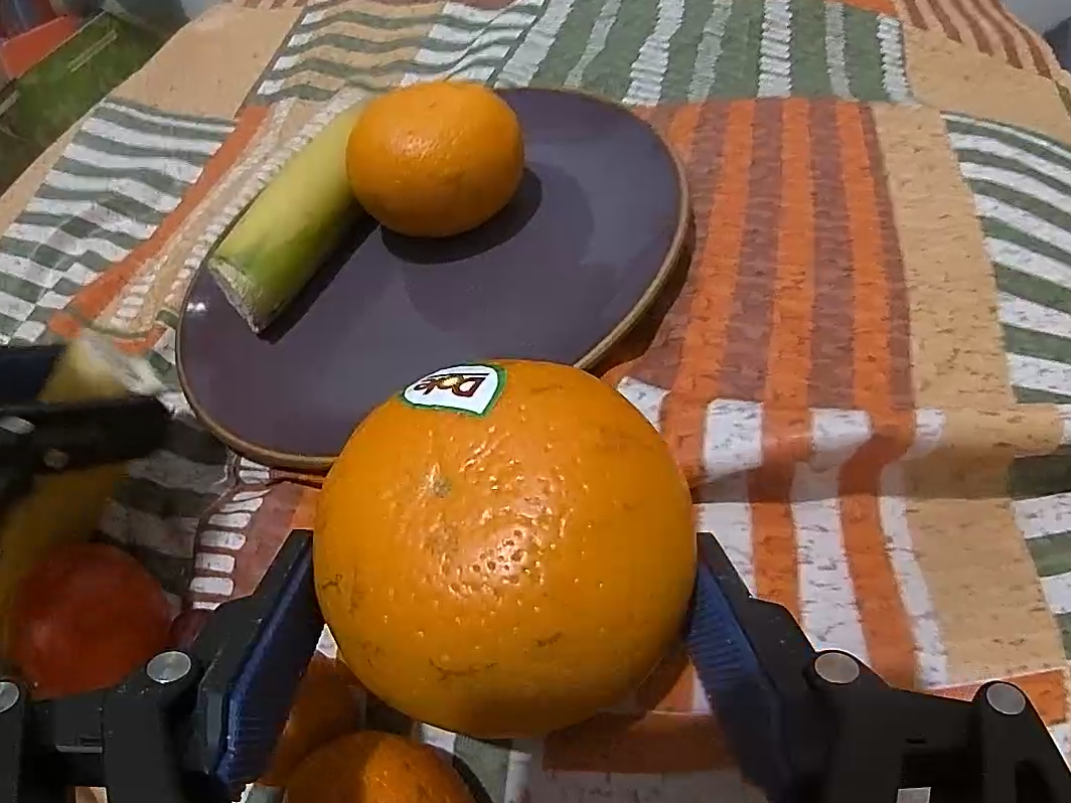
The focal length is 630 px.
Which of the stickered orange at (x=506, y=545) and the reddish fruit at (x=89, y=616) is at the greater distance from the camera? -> the reddish fruit
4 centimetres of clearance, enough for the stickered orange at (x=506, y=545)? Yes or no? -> no
